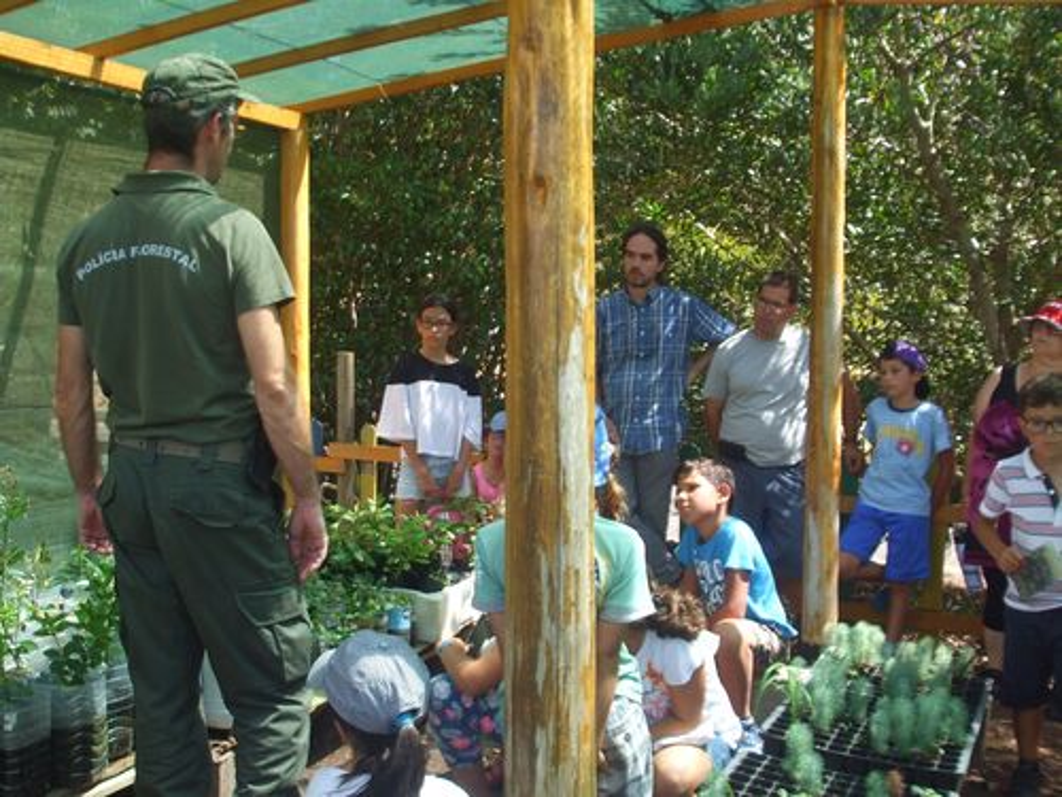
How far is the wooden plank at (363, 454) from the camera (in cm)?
678.9
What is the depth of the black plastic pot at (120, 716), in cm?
370.7
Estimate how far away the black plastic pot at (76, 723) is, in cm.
350.4
